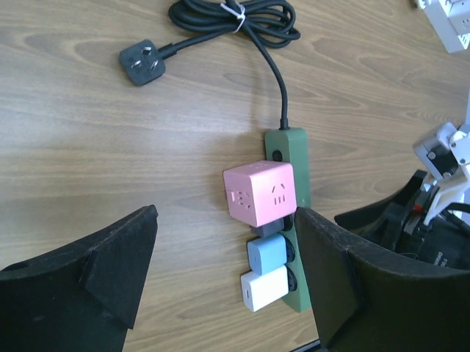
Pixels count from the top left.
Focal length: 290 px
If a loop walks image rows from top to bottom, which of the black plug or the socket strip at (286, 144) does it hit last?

The socket strip

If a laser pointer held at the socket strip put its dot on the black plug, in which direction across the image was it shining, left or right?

Left

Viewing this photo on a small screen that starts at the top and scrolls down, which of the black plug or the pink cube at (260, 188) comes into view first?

The black plug

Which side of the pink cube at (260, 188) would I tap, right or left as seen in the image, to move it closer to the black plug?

Right

